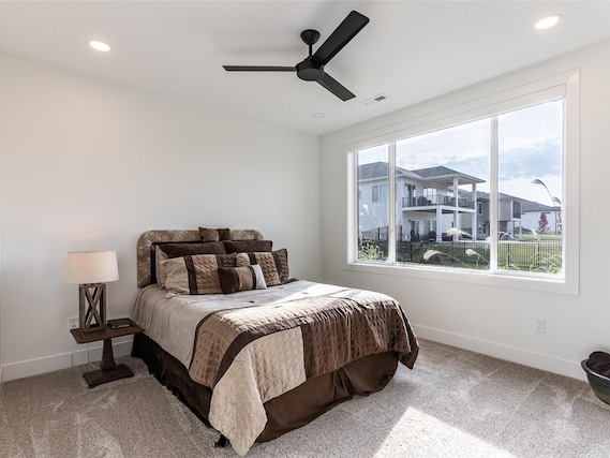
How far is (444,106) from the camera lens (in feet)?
11.9

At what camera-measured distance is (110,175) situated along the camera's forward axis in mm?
3271

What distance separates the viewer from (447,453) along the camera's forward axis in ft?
6.13

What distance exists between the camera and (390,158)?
4.29 m

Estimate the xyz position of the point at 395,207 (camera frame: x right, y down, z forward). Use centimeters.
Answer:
(113, -27, 428)

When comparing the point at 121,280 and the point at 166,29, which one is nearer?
the point at 166,29

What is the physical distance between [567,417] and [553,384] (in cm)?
53

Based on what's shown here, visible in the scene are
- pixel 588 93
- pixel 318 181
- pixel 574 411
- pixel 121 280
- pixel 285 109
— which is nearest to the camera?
pixel 574 411

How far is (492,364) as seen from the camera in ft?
10.1

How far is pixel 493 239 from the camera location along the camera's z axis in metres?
3.36

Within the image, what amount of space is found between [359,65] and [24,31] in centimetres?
256

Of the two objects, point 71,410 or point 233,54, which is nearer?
point 71,410

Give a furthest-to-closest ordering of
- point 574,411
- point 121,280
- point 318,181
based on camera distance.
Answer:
point 318,181
point 121,280
point 574,411

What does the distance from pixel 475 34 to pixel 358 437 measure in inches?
113

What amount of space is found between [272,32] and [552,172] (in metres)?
2.64

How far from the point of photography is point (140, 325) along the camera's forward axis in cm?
310

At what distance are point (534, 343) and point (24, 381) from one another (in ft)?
14.1

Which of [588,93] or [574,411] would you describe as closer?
[574,411]

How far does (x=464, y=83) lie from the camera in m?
3.32

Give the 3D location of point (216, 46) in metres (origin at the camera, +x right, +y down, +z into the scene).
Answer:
(-0.69, -1.42, 2.66)

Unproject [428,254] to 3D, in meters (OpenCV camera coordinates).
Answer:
(1.43, 0.30, 3.95)

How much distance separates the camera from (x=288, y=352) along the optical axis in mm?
2087

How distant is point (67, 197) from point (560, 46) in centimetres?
430
